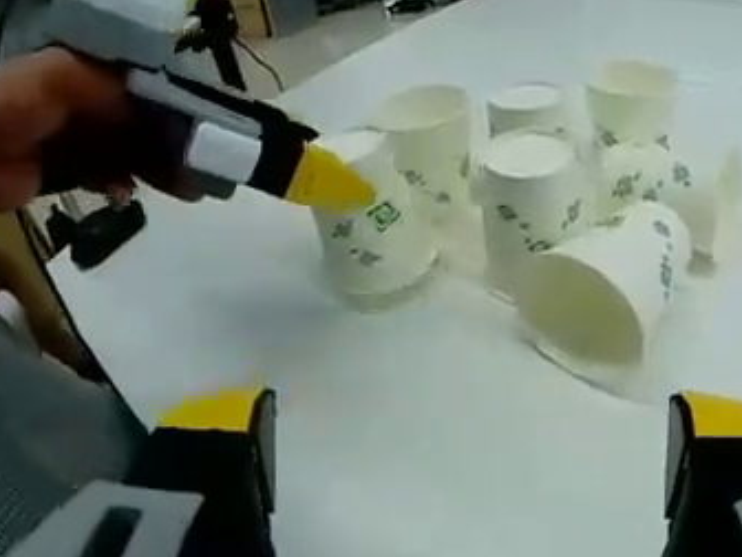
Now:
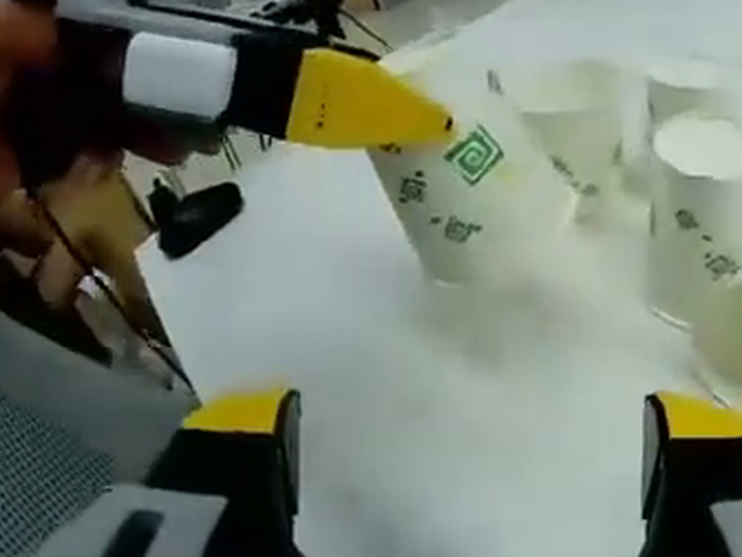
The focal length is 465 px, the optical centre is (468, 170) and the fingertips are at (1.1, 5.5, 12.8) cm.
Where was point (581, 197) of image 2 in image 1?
[434, 204]
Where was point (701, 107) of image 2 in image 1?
[535, 124]
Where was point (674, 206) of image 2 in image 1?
[496, 202]
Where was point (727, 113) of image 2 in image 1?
[556, 128]
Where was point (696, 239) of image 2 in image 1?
[516, 228]
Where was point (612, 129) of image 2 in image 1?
[461, 146]
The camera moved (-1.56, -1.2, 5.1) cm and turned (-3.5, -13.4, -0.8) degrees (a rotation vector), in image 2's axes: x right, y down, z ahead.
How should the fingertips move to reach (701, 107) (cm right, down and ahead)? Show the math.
In image 1: (535, 124)
Lens distortion: too large to triangulate
Estimated depth ~ 22.5 cm
Right of the camera ~ 12.5 cm
Down from the camera ~ -3.4 cm
Offset = (right, down, depth) - fingertips = (12.5, -3.4, 22.5) - (1.1, 5.5, 12.8) = (11.4, -8.9, 9.7) cm
Would closing now pinch that exact spot? no
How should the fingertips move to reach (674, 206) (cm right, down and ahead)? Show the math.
In image 1: (496, 202)
Lens distortion: too large to triangulate
Estimated depth ~ 18.0 cm
Right of the camera ~ 8.6 cm
Down from the camera ~ 1.5 cm
Offset = (right, down, depth) - fingertips = (8.6, 1.5, 18.0) - (1.1, 5.5, 12.8) = (7.5, -4.0, 5.2) cm
Would closing now pinch that exact spot? no
